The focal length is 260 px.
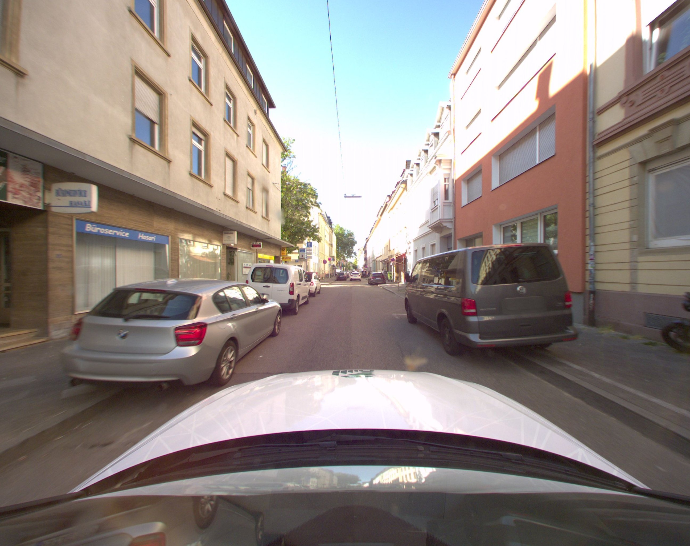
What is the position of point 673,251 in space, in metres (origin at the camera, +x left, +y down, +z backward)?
(-5.80, -0.36, -4.64)

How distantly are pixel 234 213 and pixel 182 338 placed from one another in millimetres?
11634

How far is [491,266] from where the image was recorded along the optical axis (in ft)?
13.7

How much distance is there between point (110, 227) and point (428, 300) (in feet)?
26.2

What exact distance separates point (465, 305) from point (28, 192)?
8.17 meters

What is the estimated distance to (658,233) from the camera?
504 cm

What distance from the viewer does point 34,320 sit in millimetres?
5255

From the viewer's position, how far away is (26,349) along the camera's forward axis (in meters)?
4.65

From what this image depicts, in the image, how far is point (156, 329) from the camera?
2.98m

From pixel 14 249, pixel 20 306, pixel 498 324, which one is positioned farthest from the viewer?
pixel 20 306

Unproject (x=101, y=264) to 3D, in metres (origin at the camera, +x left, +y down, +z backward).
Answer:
(6.55, -0.18, -6.81)

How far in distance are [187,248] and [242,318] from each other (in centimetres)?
744

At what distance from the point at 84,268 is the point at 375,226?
56.8 metres

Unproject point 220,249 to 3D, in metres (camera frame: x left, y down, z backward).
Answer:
(6.02, -0.99, -11.98)

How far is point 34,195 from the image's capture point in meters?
4.95

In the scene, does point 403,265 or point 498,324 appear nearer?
point 498,324

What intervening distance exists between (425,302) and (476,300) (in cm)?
187

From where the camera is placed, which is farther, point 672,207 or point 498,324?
point 672,207

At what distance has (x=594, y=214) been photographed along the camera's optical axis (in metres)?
6.13

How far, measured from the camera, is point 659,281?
485 cm

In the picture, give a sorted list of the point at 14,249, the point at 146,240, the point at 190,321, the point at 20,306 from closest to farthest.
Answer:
the point at 190,321, the point at 14,249, the point at 20,306, the point at 146,240

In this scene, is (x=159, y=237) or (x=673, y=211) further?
(x=159, y=237)

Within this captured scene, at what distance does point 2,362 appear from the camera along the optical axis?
4.06 m
